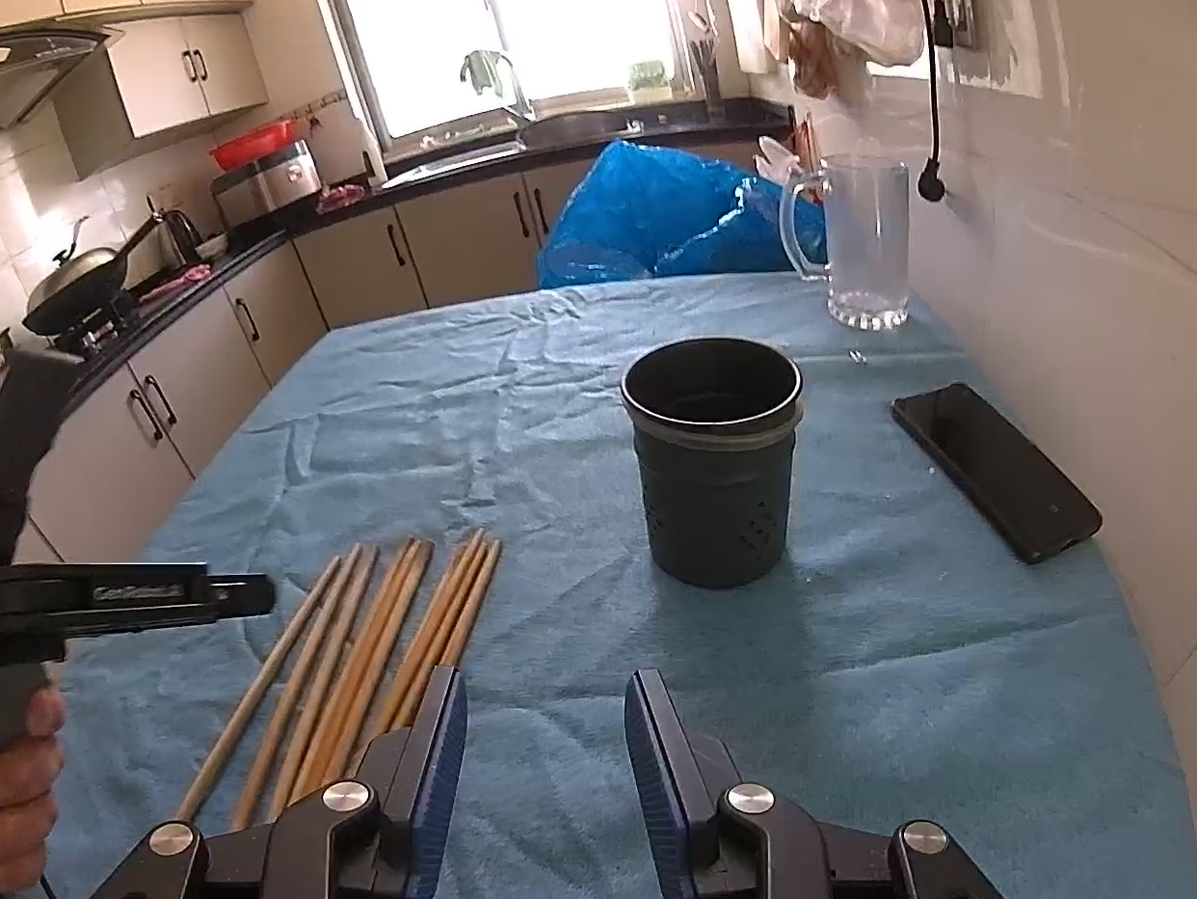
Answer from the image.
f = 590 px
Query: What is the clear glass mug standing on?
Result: The mug is standing on a table covered with a blue cloth.
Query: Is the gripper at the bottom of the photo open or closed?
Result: The gripper is open.
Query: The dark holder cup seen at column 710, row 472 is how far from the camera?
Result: About 23.9cm
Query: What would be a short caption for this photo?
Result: Robot gripper at a kitchen table
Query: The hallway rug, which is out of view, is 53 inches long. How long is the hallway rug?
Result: The hallway rug is 53 inches long.
